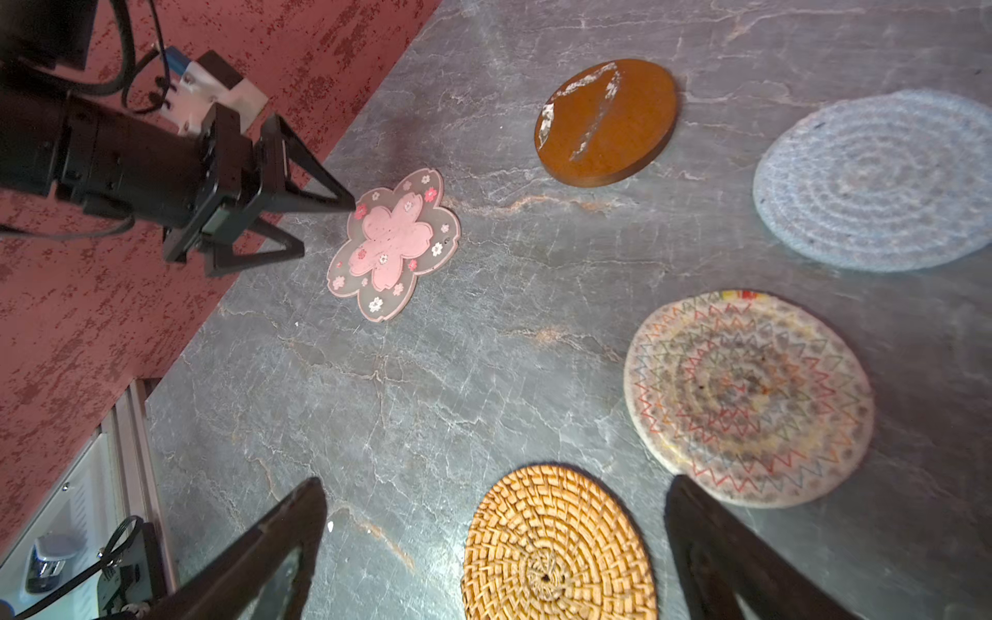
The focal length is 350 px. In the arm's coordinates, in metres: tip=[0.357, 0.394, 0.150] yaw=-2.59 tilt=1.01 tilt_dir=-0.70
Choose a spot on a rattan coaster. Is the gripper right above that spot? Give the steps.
Rattan coaster: pixel (556, 560)
Going straight down, the gripper lands at: (586, 493)
Gap right in the picture ≈ -0.020 m
Gap up in the picture ≈ -0.031 m
Picture right, in the arm's axes = (cos(yaw), sin(yaw)) = (cos(-2.59), sin(-2.59)) = (-0.852, -0.524)
Picture up, in the arm's axes = (-sin(yaw), cos(yaw)) = (0.524, -0.852)
Move = gap right × picture right + gap up × picture up = -0.020 × (-0.852, -0.524) + (-0.031) × (0.524, -0.852) = (0.001, 0.037) m
Target = tip + move = (0.357, 0.394) + (0.001, 0.037) = (0.358, 0.431) m
Distance to move = √(0.001² + 0.037²) = 0.037 m
Lined up (within 0.02 m)? 0.037 ≥ 0.02, so no
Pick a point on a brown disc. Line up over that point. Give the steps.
Brown disc: pixel (604, 125)
Going straight down, the gripper lands at: (586, 493)
Gap right in the picture ≈ 0.050 m
Gap up in the picture ≈ 0.239 m
Picture right, in the arm's axes = (cos(yaw), sin(yaw)) = (cos(-2.59), sin(-2.59)) = (-0.852, -0.524)
Picture up, in the arm's axes = (-sin(yaw), cos(yaw)) = (0.524, -0.852)
Move = gap right × picture right + gap up × picture up = 0.050 × (-0.852, -0.524) + 0.239 × (0.524, -0.852) = (0.083, -0.230) m
Target = tip + move = (0.357, 0.394) + (0.083, -0.230) = (0.440, 0.164) m
Distance to move = √(0.083² + (-0.230)²) = 0.245 m
Lined up already (within 0.02 m)? 0.245 ≥ 0.02, so no
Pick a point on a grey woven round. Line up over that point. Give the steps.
Grey woven round: pixel (873, 182)
Going straight down, the gripper lands at: (586, 493)
Gap right in the picture ≈ 0.175 m
Gap up in the picture ≈ 0.139 m
Picture right, in the arm's axes = (cos(yaw), sin(yaw)) = (cos(-2.59), sin(-2.59)) = (-0.852, -0.524)
Picture up, in the arm's axes = (-sin(yaw), cos(yaw)) = (0.524, -0.852)
Move = gap right × picture right + gap up × picture up = 0.175 × (-0.852, -0.524) + 0.139 × (0.524, -0.852) = (-0.076, -0.210) m
Target = tip + move = (0.357, 0.394) + (-0.076, -0.210) = (0.281, 0.184) m
Distance to move = √((-0.076)² + (-0.210)²) = 0.223 m
Lined up already (within 0.02 m)? 0.223 ≥ 0.02, so no
